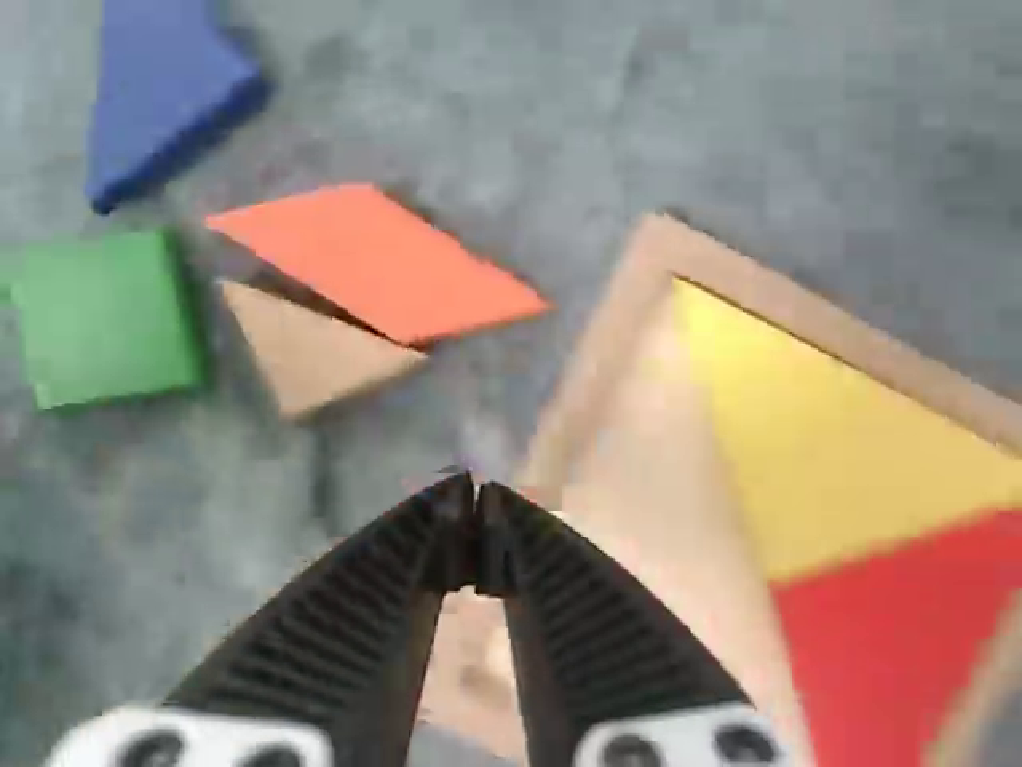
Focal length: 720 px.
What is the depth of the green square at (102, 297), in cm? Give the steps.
Physical size ≈ 3.4 cm
Edge pixels: (94, 239), (117, 397)
Size in the image = √((117 − 94)² + (397 − 239)²) = 160 px
Distance from the camera = focal length × physical size / size in the image = 720 × 3.4 / 160 = 15.3 cm
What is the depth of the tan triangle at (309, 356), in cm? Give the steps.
Physical size ≈ 2.4 cm
Edge pixels: (286, 417), (326, 315)
Size in the image = √((326 − 286)² + (417 − 315)²) = 110 px
Distance from the camera = focal length × physical size / size in the image = 720 × 2.4 / 110 = 15.7 cm
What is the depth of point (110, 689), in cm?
16.6
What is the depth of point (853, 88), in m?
0.164
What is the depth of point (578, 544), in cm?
11.2
